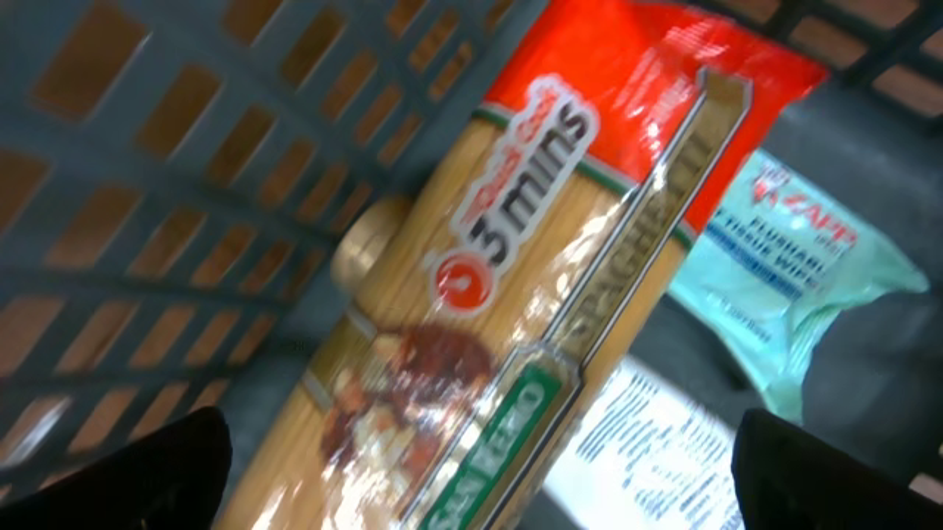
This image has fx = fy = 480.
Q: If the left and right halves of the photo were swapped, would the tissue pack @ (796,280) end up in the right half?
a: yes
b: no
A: b
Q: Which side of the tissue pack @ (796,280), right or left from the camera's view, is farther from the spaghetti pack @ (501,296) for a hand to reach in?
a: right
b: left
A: a
